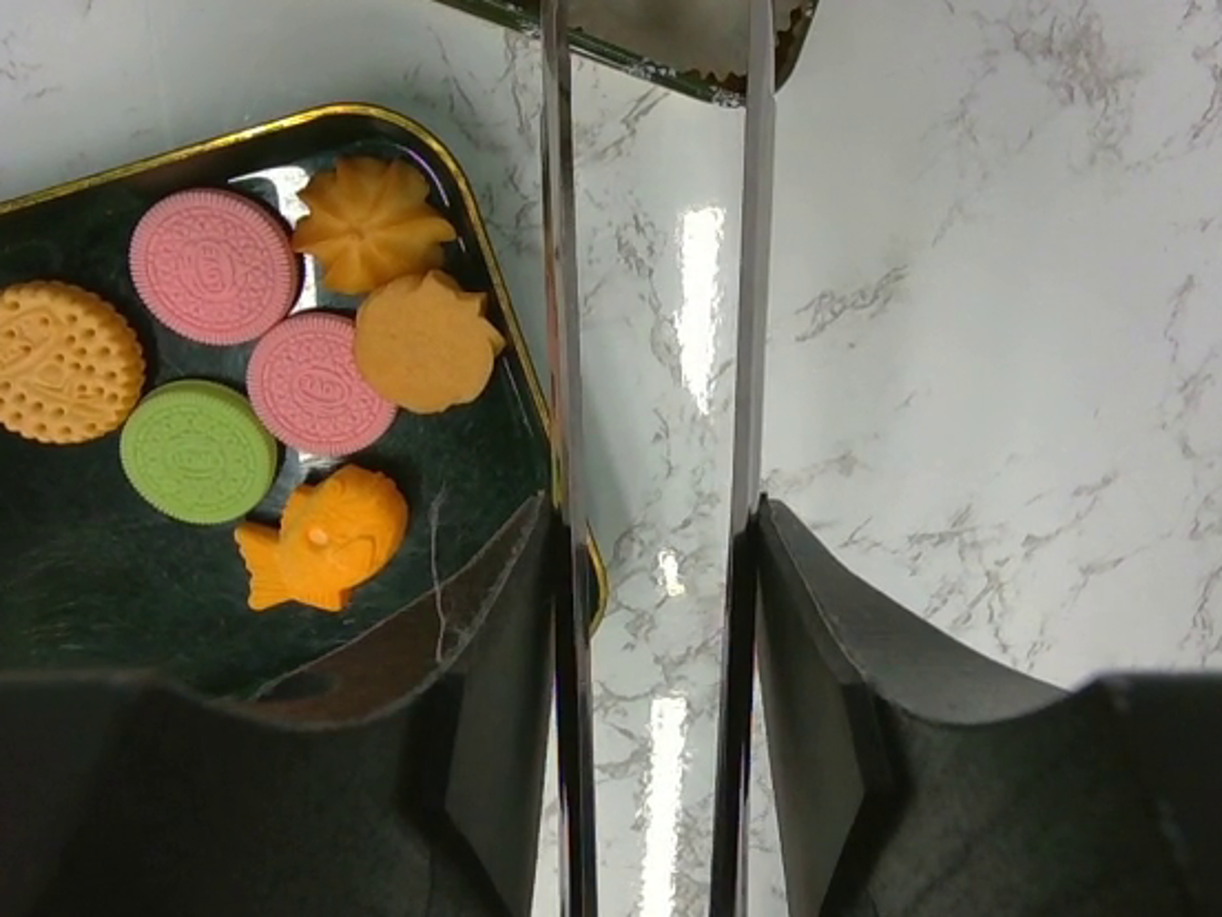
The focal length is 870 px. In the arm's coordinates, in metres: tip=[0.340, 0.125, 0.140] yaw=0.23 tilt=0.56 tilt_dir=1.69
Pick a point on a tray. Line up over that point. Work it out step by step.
Tray: pixel (52, 577)
Where the gripper would land: (629, 343)
Error right in the image ≈ -0.191 m
Error up in the image ≈ -0.072 m
Image right, in the arm's axes = (cos(yaw), sin(yaw)) = (cos(0.23), sin(0.23)) = (0.974, 0.228)
Image up, in the arm's axes = (-sin(yaw), cos(yaw)) = (-0.228, 0.974)
Move = error right · image right + error up · image up = -0.191 · (0.974, 0.228) + (-0.072) · (-0.228, 0.974) = (-0.170, -0.114) m
Goal = tip + move = (0.340, 0.125) + (-0.170, -0.114) = (0.170, 0.011) m
Length of the move = √((-0.170)² + (-0.114)²) = 0.205 m
Lined up already (within 0.02 m)? 0.205 ≥ 0.02, so no
